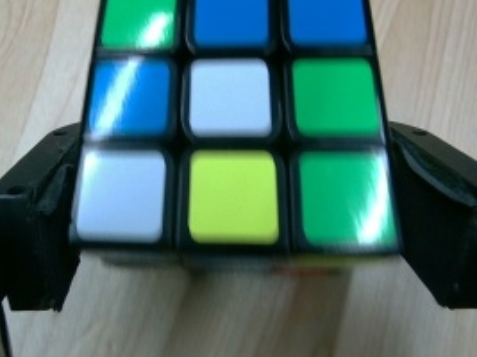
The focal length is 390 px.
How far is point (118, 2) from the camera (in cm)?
8.1
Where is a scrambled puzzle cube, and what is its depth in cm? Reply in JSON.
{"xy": [234, 163], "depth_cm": 7.2}
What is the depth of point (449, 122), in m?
0.127
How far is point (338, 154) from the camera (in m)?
0.072
